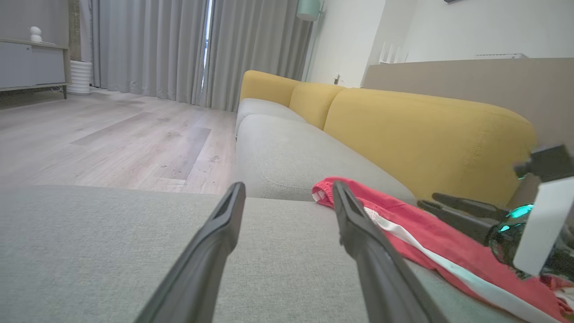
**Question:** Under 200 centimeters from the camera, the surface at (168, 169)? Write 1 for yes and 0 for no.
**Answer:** 1

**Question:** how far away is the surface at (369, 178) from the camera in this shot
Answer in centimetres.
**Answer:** That's 72.3 centimeters.

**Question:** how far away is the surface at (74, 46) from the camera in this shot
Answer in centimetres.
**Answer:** The camera is 226.0 centimeters from the surface at (74, 46).

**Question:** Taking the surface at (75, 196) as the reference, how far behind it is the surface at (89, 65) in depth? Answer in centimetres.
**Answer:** by 204.8 centimeters

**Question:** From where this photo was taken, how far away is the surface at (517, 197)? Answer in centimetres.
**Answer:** Looks like 73.4 centimeters.

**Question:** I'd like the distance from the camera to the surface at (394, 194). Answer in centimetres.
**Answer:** Approximately 69.1 centimeters.

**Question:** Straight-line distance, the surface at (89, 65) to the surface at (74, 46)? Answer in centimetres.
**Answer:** Roughly 22.6 centimeters.

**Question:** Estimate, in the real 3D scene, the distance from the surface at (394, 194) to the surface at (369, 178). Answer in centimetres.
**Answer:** Estimated: 9.0 centimeters.

